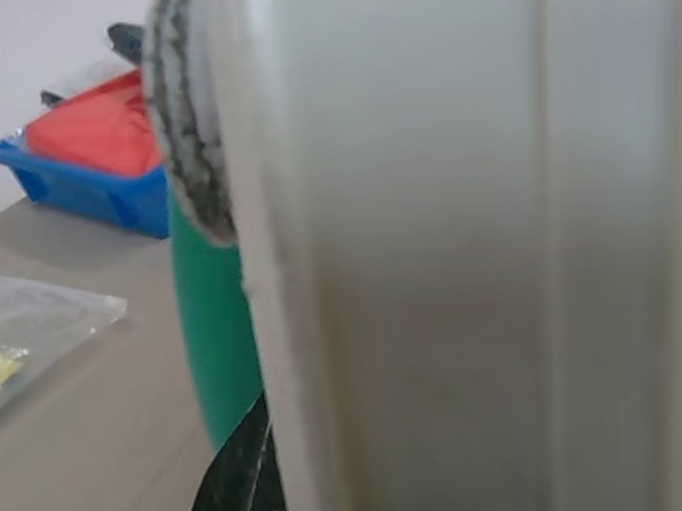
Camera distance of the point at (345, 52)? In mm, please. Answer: 55
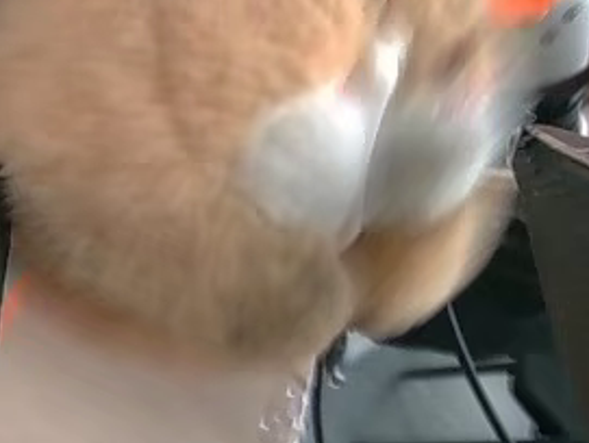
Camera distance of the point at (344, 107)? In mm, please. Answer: 93
